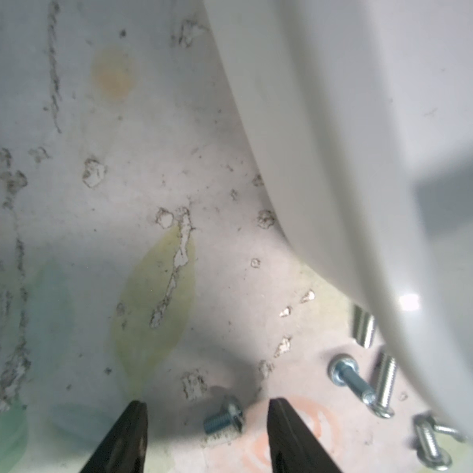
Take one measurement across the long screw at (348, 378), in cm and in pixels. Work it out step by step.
Actual span ≈ 2.2 cm
Edge pixels: (334, 357), (366, 404)
Span in the image = √((366 - 334)² + (404 - 357)²) = 57 px
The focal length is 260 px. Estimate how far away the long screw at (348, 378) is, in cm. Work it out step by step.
Distance from the camera = focal length × actual span / span in the image = 260 × 2.2 / 57 = 10.0 cm
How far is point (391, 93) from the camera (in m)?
0.084
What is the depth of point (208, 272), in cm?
9.2
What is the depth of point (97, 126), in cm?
8.0
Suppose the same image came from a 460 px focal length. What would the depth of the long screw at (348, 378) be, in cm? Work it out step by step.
Distance from the camera = focal length × actual span / span in the image = 460 × 2.2 / 57 = 17.8 cm
